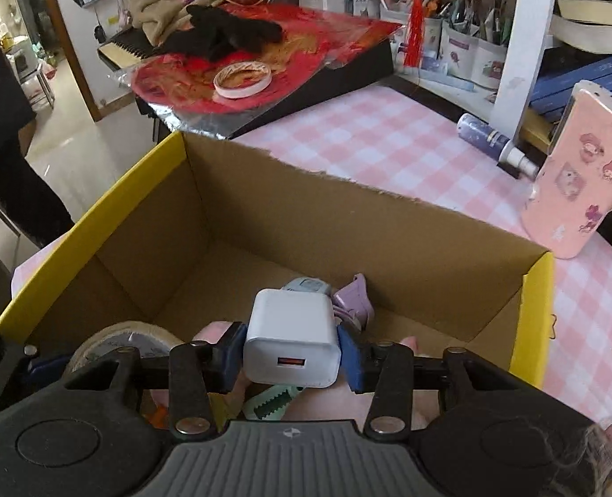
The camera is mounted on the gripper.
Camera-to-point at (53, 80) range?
approx. 276.9 centimetres

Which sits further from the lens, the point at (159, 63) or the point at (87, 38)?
the point at (87, 38)

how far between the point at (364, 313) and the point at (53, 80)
approx. 453.0 centimetres

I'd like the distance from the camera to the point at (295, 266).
approx. 26.4 centimetres

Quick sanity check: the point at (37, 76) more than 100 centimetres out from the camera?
yes

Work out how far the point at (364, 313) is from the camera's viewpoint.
approx. 21.4 centimetres

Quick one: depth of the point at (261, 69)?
approx. 42.4 centimetres

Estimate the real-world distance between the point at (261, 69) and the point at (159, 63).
approx. 20.4 centimetres

